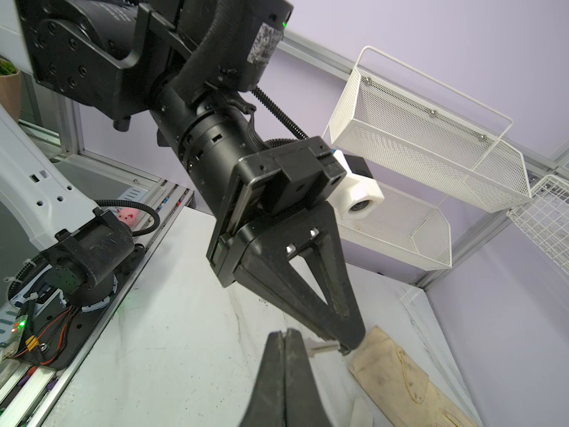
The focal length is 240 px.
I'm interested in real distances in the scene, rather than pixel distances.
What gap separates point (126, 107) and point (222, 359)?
371 millimetres

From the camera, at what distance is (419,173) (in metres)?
0.40

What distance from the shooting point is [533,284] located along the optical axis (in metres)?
0.51

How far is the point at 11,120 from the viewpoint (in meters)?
0.26

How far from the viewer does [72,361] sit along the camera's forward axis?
12.61 inches

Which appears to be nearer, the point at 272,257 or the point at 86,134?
the point at 272,257

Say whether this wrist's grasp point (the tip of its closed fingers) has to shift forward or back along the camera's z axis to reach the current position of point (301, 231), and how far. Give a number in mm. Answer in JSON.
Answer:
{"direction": "forward", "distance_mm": 47}

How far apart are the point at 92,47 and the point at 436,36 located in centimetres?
49.6

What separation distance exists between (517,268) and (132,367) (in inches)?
30.17

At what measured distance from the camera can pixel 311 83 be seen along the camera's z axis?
1.502 feet

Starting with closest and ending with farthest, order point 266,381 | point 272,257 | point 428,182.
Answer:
point 266,381
point 272,257
point 428,182

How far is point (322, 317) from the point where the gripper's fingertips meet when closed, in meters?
0.04

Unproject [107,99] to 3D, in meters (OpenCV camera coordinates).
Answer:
(-0.110, -0.067, 0.146)

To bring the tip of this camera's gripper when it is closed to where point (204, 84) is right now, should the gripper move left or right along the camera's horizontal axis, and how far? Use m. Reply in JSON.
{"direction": "left", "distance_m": 0.046}

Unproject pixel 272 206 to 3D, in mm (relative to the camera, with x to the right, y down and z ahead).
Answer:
(-7, -4, 132)

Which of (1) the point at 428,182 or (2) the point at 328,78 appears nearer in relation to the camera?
(1) the point at 428,182

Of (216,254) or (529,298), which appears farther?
(529,298)

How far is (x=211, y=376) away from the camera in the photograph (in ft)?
1.21

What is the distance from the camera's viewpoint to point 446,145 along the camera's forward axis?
19.07 inches

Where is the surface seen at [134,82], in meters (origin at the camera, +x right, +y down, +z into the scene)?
(-0.095, -0.077, 0.148)

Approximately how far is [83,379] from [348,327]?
14.65 inches

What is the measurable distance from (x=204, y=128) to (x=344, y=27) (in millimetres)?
389

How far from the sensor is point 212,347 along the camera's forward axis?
1.300ft

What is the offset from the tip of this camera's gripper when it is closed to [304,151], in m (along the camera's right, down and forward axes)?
(0.014, -0.080, 0.037)

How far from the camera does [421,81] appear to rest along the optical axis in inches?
17.18

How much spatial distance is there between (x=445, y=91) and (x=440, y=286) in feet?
1.68

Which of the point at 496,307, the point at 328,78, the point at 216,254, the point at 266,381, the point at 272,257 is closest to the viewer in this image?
the point at 266,381
